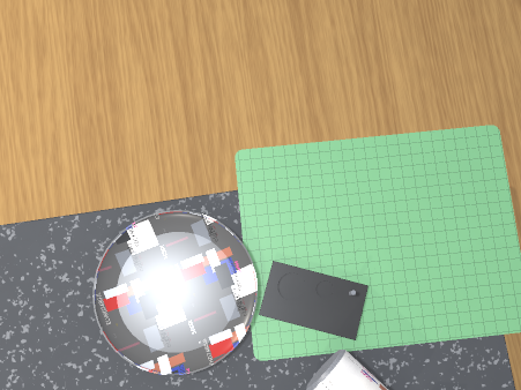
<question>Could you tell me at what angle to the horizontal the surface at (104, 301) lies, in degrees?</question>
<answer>23</answer>
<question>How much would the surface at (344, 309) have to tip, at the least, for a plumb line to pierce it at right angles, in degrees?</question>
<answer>0</answer>
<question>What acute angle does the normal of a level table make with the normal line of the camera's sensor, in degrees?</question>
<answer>12</answer>
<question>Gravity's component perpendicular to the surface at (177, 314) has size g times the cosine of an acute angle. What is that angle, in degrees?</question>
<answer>0</answer>
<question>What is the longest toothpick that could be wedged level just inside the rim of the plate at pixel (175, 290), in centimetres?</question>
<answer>22</answer>
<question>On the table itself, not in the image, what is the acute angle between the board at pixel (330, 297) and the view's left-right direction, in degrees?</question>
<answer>15</answer>
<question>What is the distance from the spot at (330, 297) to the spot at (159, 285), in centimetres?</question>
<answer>24</answer>
